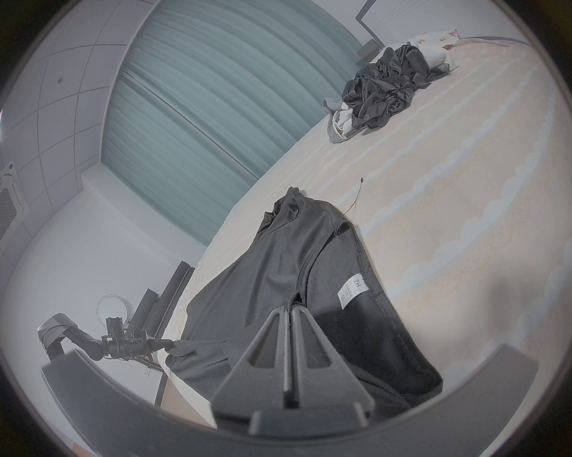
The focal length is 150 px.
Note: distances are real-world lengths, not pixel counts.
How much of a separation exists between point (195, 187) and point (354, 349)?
2231 millimetres

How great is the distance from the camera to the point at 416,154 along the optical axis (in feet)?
0.503

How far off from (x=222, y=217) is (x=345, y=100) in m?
2.128

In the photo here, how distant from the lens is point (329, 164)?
34.6cm

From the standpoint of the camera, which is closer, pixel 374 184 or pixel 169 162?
pixel 374 184

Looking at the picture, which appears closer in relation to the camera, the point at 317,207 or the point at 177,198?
the point at 317,207

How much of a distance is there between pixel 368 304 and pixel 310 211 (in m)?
0.163

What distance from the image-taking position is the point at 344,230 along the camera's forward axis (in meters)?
0.180

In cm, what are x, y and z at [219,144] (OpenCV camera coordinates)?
(-73.6, -93.3, 149.2)

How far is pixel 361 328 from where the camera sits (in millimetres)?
100

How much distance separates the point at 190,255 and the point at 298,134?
233.2cm

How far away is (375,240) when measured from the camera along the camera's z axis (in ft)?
0.472

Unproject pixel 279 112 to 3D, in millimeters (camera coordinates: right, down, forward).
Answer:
(-64, -1127, 1273)

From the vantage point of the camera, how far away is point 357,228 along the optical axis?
17.3 centimetres

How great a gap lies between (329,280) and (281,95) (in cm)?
165.2

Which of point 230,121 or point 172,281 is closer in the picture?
point 230,121

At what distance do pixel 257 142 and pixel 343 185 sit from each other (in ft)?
5.029

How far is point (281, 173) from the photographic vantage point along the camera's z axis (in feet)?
2.460

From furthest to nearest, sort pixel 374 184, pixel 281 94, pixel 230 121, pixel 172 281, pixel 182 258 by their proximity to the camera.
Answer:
1. pixel 182 258
2. pixel 172 281
3. pixel 230 121
4. pixel 281 94
5. pixel 374 184

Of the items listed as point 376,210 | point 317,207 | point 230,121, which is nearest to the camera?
point 376,210

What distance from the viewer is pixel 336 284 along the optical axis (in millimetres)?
145

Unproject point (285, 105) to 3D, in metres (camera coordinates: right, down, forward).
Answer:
(-0.004, -1.171, 1.229)

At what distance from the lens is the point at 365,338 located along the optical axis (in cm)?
9.3
